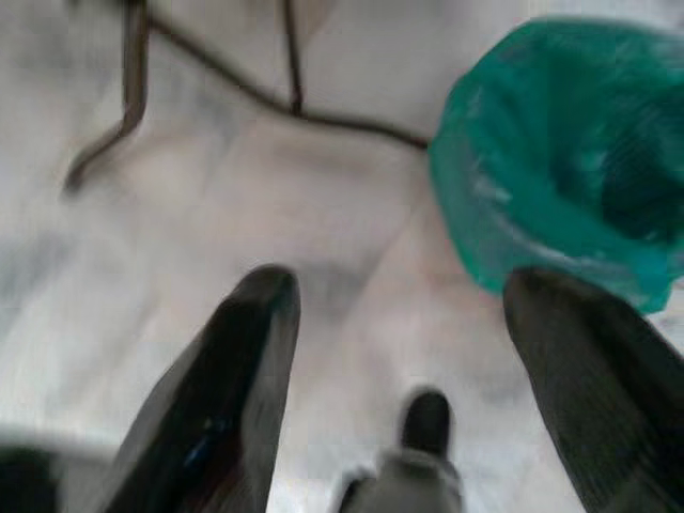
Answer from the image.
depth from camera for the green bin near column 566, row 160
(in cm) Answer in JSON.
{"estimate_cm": 50.9}
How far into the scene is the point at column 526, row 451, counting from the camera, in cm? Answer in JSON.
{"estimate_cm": 59.3}
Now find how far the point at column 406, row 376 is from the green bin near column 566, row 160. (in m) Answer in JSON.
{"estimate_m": 0.357}
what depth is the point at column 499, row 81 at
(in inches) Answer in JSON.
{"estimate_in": 16.5}
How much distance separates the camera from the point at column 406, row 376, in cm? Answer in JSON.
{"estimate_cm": 62.6}
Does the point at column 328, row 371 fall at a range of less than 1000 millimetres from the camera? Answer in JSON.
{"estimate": true}
